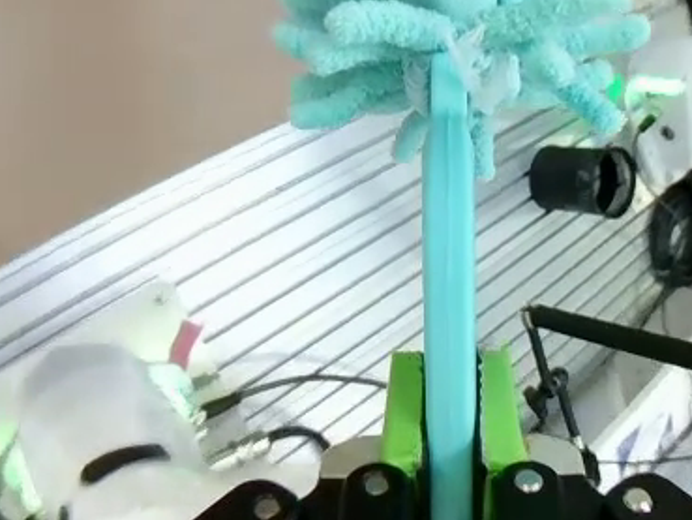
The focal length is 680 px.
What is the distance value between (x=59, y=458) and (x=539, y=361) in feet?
1.78

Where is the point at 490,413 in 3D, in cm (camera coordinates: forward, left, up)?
(12.4, -2.7, -2.9)

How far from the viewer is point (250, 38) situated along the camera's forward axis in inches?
17.14

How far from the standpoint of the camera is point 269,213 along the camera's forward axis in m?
0.62

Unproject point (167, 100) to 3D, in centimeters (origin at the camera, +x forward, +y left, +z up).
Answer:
(41.5, 11.5, 9.9)

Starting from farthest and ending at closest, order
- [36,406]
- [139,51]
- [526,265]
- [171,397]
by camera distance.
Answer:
1. [526,265]
2. [171,397]
3. [36,406]
4. [139,51]

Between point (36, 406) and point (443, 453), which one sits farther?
point (36, 406)

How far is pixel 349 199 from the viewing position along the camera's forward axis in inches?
25.85

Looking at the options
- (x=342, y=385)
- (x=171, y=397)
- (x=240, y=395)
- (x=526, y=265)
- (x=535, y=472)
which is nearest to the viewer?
(x=535, y=472)

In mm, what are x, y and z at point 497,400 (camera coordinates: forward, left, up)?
(127, -29, -28)

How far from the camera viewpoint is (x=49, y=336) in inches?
20.78

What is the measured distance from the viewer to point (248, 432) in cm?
61.1

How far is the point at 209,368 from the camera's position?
59.9cm

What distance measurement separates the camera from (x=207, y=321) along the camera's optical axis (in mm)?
598

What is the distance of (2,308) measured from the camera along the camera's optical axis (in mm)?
508

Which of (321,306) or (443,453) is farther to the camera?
(321,306)

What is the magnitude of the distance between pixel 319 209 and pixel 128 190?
0.26m

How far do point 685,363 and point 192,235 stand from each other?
43.2 cm

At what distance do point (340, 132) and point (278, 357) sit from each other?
222 millimetres

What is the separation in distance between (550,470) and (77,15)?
1.248 feet

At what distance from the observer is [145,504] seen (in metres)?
0.33

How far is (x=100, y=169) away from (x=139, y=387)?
19.0 cm
